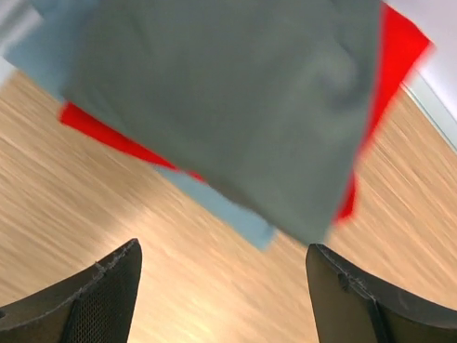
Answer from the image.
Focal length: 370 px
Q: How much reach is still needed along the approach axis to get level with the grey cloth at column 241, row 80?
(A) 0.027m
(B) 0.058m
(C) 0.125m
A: C
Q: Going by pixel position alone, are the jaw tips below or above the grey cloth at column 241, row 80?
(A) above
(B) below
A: B
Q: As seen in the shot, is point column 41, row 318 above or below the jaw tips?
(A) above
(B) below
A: B
